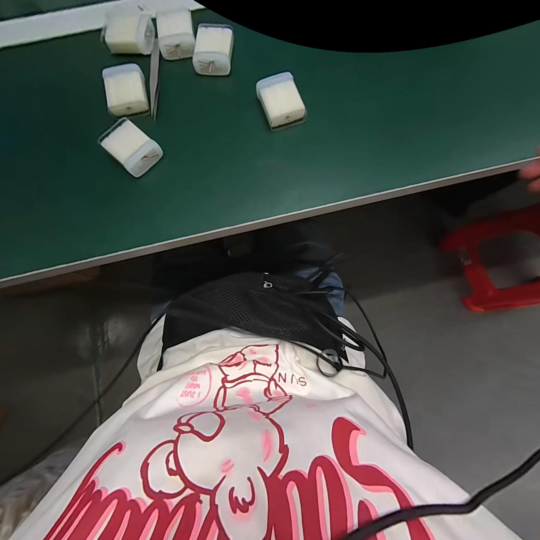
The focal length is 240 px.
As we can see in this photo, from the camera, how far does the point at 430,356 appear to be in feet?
3.453

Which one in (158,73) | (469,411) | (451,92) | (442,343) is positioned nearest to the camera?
(158,73)

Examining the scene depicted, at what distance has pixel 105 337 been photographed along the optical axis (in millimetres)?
938

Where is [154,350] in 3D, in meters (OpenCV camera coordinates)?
(-0.185, 0.129, 0.378)

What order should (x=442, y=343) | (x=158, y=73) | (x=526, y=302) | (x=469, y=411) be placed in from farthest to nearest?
(x=442, y=343) > (x=469, y=411) > (x=526, y=302) > (x=158, y=73)

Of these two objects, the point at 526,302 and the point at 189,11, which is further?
the point at 526,302

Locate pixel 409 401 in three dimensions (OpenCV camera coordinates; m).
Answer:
(0.579, 0.547, 0.982)

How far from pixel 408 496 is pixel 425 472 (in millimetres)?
39

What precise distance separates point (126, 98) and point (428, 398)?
4.172 feet

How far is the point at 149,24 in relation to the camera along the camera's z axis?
0.935 ft

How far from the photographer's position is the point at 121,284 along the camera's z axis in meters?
0.959

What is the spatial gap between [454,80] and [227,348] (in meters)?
0.895

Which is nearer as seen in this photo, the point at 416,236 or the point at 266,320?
the point at 266,320

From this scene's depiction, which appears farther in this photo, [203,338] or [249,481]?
[203,338]

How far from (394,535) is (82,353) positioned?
1.514m

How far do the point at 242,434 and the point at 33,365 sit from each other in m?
1.442

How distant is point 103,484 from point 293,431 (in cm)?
12.8

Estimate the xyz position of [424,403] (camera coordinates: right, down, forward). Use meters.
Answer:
(0.626, 0.540, 0.958)

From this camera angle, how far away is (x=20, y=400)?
1.068 meters

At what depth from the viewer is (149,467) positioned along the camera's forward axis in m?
0.158

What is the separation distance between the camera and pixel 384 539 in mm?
129

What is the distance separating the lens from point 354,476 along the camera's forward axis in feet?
0.500

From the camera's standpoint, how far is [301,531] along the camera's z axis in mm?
124
